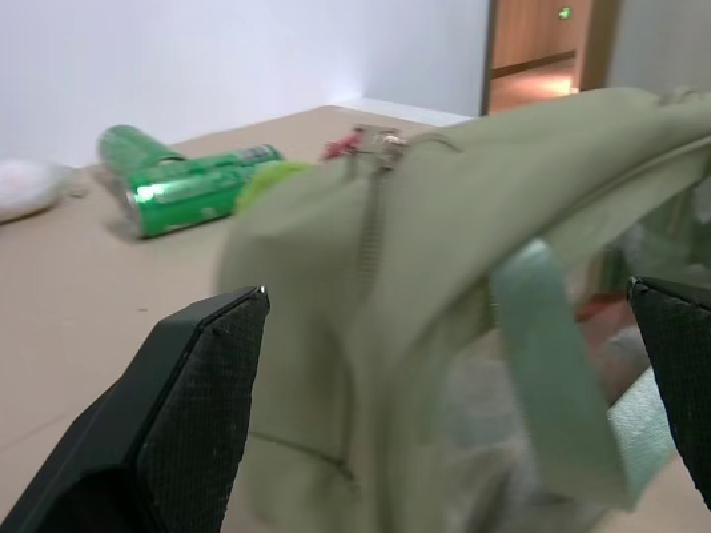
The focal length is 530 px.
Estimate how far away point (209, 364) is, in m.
0.075
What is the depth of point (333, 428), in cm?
14.5
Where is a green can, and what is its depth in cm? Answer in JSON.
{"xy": [173, 195], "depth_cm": 42.6}
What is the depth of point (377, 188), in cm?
14.3
